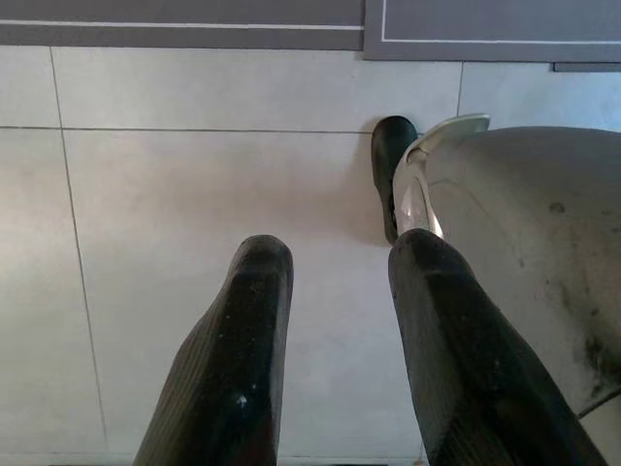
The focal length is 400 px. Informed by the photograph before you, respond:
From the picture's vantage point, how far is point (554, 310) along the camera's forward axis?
10.1 centimetres

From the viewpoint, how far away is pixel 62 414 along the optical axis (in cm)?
67.9

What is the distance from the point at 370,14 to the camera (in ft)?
1.73

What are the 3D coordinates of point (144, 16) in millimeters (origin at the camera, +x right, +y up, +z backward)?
(-229, 291, -530)

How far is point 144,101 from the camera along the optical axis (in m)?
0.56

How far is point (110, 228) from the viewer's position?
0.60 m

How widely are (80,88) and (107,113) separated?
48mm

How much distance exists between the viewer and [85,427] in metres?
0.69

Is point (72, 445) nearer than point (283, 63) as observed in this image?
No

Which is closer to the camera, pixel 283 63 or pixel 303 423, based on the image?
pixel 283 63

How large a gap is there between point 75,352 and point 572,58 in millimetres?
875

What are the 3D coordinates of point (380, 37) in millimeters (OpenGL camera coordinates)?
(91, 264, -535)

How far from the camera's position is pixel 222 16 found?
53.0cm

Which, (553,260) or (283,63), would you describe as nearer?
(553,260)

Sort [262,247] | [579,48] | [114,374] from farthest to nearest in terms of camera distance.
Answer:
[114,374] > [579,48] > [262,247]

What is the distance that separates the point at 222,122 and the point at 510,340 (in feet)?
1.81

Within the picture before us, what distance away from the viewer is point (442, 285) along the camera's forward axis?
7.2 centimetres

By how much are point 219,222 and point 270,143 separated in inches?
5.53

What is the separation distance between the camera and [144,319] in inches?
24.97

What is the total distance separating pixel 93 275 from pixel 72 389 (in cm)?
21.7

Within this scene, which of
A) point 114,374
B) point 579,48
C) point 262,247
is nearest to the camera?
point 262,247

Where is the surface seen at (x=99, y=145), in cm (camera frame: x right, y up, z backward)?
(-31.0, 12.6, -57.0)
